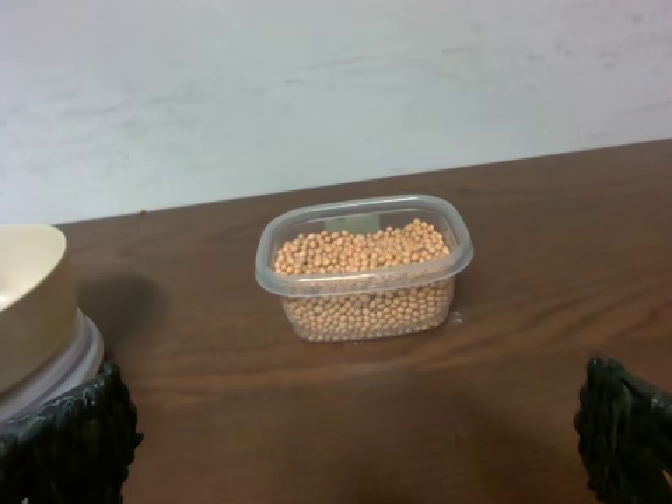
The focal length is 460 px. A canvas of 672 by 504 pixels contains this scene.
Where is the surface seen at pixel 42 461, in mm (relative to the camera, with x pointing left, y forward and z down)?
(44, 69, 32)

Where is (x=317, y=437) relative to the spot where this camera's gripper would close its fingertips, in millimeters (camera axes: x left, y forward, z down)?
(14, 191, 82)

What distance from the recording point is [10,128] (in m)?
0.55

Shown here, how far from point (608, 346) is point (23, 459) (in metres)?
0.35

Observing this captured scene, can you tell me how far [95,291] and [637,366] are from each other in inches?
18.94

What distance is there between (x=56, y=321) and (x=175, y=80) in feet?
1.09

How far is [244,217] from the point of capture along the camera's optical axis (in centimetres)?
57.4

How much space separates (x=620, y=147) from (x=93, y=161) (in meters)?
0.71

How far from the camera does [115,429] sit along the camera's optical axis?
89 mm

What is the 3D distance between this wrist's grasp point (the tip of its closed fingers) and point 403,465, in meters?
0.19

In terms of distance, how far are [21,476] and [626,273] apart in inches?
17.13

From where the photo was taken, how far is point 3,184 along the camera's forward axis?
58.1cm

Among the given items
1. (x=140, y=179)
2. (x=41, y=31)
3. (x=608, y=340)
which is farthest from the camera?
(x=140, y=179)

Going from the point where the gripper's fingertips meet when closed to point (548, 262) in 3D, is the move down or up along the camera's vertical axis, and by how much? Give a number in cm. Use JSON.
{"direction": "up", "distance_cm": 2.5}

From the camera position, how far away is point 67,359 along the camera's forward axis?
32.5 cm

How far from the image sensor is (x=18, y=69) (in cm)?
51.4

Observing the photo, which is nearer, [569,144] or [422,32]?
[422,32]

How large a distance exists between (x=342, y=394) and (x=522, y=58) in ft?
1.54

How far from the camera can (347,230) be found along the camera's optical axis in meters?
0.40

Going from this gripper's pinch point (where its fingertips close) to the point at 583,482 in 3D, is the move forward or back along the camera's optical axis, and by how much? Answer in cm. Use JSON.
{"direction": "forward", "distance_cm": 14.2}

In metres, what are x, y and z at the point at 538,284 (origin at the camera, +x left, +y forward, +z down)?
(-0.175, 0.387, 0.028)

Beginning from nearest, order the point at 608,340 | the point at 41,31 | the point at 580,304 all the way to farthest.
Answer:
the point at 608,340 < the point at 580,304 < the point at 41,31

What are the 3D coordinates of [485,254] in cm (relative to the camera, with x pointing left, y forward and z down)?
(-14.5, 43.8, 0.2)

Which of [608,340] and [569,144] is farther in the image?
[569,144]

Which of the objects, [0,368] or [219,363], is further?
[219,363]

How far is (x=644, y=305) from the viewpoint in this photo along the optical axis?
1.137 feet

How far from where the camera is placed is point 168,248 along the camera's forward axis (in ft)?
1.74
